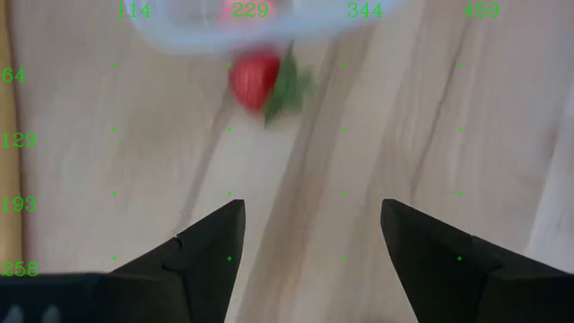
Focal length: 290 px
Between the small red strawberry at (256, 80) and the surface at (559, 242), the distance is 18.6 centimetres.
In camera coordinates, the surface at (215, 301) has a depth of 7.6 centimetres.
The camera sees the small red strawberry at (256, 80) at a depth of 14.8 centimetres.
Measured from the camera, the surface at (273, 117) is 16.1 centimetres away.
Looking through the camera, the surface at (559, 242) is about 15.8 centimetres away.
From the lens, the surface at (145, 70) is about 16.8 centimetres away.
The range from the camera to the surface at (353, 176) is 16.2 centimetres.
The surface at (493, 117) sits 16.3 centimetres from the camera.
